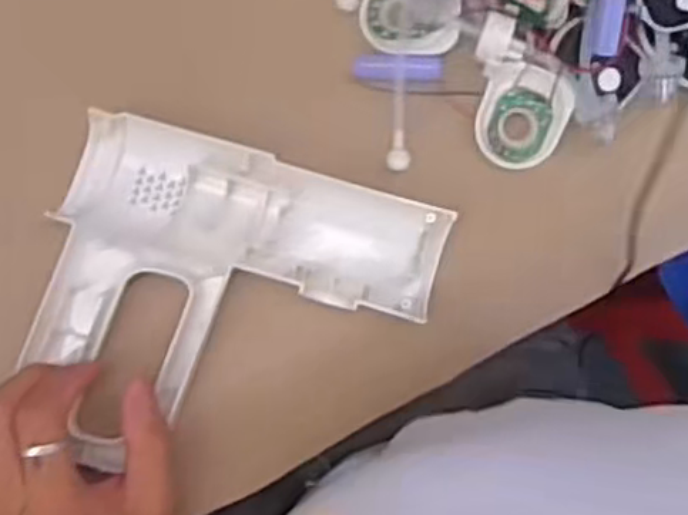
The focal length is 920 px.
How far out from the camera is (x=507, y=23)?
1.627 feet

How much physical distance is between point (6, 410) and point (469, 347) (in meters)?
0.265

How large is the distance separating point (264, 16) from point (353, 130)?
9.7 cm

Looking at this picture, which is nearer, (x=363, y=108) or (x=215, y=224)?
(x=215, y=224)

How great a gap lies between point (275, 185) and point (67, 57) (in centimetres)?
13.1

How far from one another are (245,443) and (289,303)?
86mm

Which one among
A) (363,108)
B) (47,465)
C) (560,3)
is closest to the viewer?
(47,465)

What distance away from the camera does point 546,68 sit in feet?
1.670

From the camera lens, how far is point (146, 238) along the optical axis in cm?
51.3

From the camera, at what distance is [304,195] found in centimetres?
51.3

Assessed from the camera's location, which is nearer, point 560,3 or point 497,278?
point 560,3

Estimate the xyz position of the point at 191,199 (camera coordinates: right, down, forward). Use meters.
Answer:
(-0.086, -0.033, 0.521)

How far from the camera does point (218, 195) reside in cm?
52.4

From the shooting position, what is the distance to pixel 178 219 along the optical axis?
0.518m

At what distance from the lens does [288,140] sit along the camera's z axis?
60.7 cm

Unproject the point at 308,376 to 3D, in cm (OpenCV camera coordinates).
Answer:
(-2.1, 7.0, 54.4)

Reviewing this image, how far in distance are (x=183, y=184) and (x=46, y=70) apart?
95mm

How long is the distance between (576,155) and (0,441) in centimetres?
33.9

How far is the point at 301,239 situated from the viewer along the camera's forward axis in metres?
0.514

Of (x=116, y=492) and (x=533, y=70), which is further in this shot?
(x=533, y=70)

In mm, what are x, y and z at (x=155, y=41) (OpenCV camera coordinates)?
(-110, -126, 541)

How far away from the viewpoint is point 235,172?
19.97 inches

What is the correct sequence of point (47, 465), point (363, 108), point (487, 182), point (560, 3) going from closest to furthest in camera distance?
point (47, 465) → point (560, 3) → point (487, 182) → point (363, 108)
